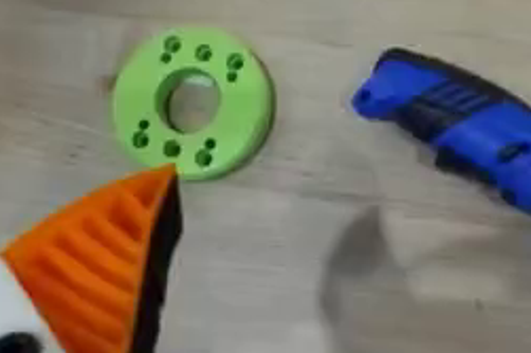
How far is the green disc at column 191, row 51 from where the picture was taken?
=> 17.3 inches
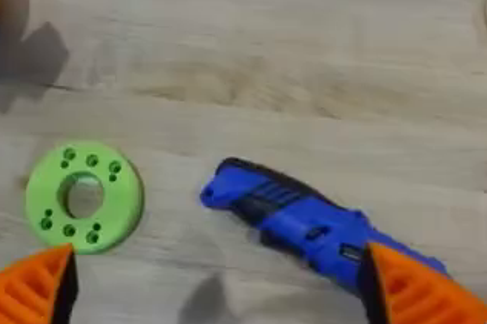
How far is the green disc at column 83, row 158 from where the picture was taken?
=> 17.3 inches
